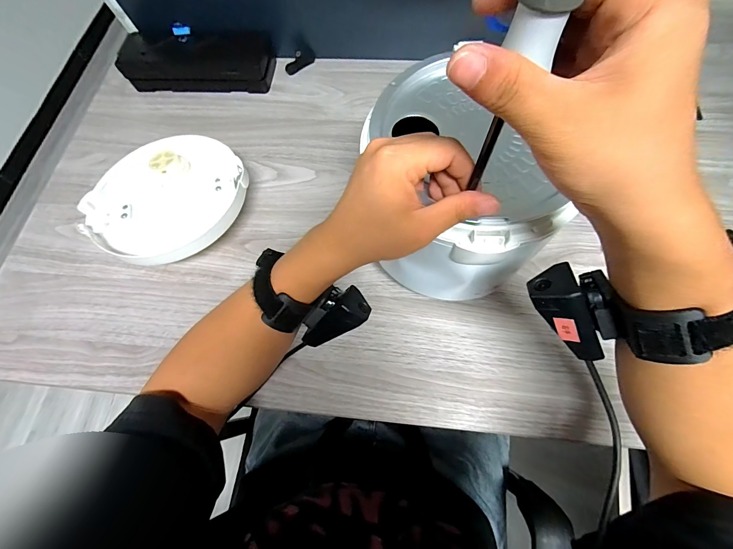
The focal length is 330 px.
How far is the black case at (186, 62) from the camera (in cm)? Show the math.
Edge pixels: (115, 61), (276, 61)
Physical size ~ 27.8 cm
Size in the image = 276 - 115 = 161 px
Distance = focal length * physical size / size in the image = 330 * 27.8 / 161 = 57.0 cm
